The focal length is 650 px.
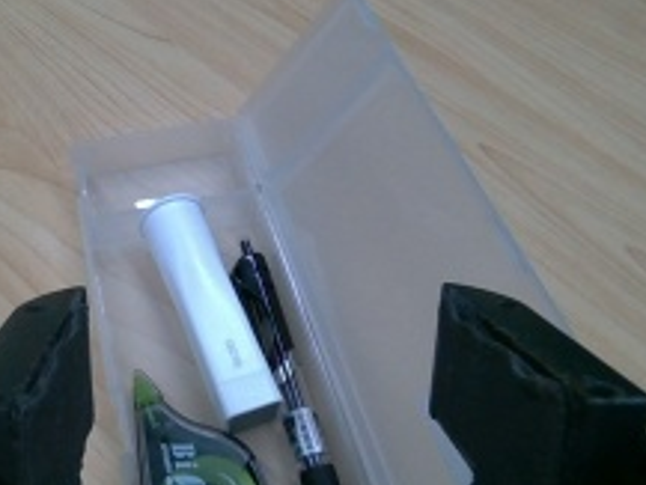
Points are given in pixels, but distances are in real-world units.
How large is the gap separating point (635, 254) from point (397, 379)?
0.126 m

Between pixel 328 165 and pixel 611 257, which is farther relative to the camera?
pixel 611 257

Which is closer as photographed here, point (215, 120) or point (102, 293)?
point (102, 293)

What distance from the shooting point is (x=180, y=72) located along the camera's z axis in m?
0.323

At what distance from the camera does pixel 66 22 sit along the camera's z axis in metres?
0.338

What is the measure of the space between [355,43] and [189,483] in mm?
166

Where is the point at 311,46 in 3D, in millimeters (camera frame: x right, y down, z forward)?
(-6, -78, 268)

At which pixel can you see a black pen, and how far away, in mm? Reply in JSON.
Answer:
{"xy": [296, 406], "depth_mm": 216}

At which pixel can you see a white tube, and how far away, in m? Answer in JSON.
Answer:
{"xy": [212, 310], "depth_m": 0.221}

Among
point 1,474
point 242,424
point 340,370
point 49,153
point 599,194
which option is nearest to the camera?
point 1,474

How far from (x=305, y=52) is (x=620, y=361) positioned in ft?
0.554

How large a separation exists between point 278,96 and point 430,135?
85mm

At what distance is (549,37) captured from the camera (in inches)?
14.83

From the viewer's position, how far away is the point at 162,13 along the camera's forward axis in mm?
352

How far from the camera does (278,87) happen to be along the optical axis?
279 mm

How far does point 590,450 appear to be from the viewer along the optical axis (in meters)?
0.072

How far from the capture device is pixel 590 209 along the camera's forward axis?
0.303 m

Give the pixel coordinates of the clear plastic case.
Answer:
(385, 227)

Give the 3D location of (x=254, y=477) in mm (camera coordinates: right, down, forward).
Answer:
(-21, 72, 192)

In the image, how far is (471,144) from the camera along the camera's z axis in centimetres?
31.9
